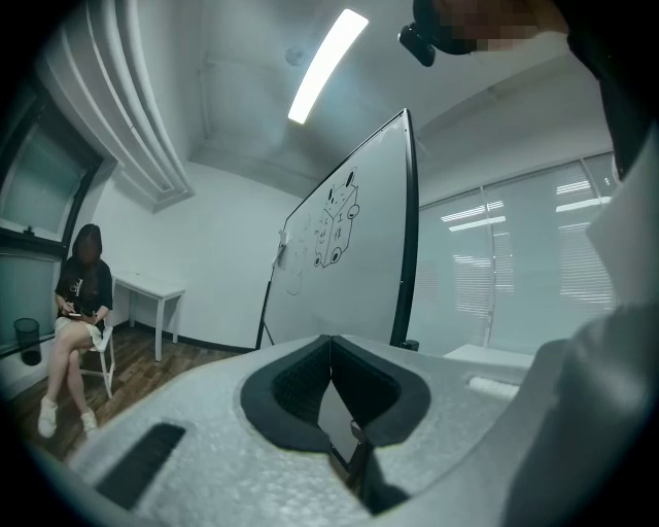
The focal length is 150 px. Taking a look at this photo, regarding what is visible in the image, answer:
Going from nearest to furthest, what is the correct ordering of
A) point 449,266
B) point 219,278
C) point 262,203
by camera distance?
point 449,266
point 219,278
point 262,203

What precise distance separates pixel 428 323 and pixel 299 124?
3.30m

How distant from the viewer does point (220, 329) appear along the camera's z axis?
6.015ft

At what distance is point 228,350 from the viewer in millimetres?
1857

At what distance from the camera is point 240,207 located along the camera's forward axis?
2.05 m

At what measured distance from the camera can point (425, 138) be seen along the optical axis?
1.95 meters

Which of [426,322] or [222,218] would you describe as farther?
[222,218]

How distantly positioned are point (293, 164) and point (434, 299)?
9.929ft

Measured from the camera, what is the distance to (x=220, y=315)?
1.85 meters

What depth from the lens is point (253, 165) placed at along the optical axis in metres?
2.22

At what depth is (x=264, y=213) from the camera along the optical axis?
220.5cm

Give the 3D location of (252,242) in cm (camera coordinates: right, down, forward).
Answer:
(-111.3, -27.5, 210.8)

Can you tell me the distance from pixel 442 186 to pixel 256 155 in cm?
293.0

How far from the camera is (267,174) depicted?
7.604 feet

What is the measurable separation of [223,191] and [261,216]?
692 mm

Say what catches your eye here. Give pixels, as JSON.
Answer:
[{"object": "whiteboard", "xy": [339, 257]}]

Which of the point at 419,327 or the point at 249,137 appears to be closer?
the point at 419,327

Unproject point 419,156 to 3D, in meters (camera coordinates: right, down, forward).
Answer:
(1.444, -1.682, 2.018)
